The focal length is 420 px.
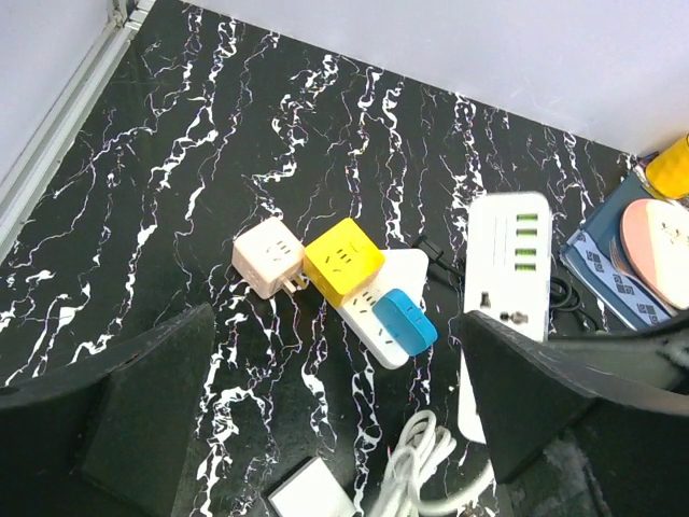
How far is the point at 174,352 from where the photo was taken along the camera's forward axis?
0.111 metres

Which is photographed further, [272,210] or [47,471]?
[272,210]

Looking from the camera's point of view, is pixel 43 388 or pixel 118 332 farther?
pixel 118 332

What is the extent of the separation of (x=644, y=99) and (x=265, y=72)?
623 mm

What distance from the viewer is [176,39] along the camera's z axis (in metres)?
0.592

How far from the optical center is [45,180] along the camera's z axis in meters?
0.446

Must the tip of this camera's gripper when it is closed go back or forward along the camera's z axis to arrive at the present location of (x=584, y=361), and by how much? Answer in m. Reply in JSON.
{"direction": "forward", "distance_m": 0.081}

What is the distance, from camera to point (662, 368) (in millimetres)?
213

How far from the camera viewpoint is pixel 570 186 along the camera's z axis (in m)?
0.694

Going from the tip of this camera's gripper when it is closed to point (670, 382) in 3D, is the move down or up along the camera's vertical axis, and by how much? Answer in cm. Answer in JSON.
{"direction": "down", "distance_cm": 4.2}

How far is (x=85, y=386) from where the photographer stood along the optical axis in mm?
75

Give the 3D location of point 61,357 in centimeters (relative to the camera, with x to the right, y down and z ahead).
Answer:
(-25.7, 8.6, 37.6)

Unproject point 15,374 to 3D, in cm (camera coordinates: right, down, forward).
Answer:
(-28.7, 9.7, 36.1)

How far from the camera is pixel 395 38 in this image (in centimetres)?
65.1

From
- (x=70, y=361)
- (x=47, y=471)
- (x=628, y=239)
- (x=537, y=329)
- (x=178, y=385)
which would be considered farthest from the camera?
(x=628, y=239)

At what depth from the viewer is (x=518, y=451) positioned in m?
0.101

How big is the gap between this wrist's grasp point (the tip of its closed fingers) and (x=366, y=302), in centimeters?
30.3

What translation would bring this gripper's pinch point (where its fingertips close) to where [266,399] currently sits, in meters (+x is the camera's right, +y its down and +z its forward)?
(-0.076, 0.115, 0.262)

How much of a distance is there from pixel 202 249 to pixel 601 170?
0.690 meters

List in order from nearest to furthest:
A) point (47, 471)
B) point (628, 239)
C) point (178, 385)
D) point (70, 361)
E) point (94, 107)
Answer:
point (47, 471) < point (178, 385) < point (70, 361) < point (94, 107) < point (628, 239)

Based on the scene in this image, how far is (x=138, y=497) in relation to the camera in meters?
0.092

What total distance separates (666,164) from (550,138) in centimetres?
20.9

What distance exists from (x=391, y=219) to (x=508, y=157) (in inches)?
10.54

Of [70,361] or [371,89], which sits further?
[371,89]

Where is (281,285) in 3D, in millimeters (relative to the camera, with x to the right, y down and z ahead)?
(-68, 25, 446)

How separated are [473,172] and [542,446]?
59.9cm

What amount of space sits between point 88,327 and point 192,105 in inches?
12.29
